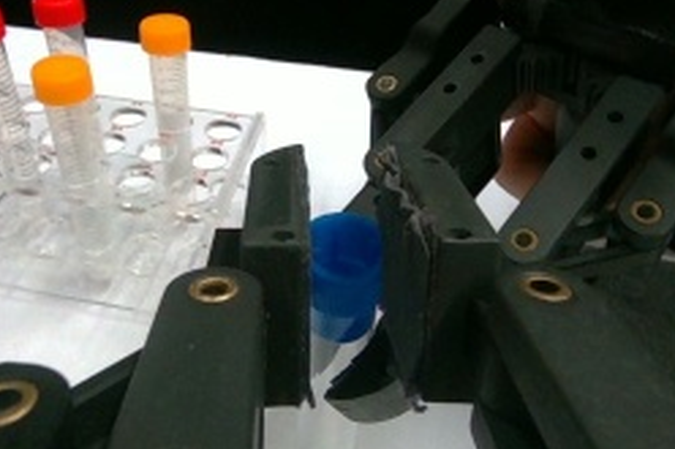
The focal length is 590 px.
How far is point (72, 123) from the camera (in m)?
0.23
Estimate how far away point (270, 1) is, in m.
0.98
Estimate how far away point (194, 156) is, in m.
0.27
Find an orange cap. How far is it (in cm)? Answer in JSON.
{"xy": [61, 74], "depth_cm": 21.4}
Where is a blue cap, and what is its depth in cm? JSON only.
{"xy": [347, 235], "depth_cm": 10.6}
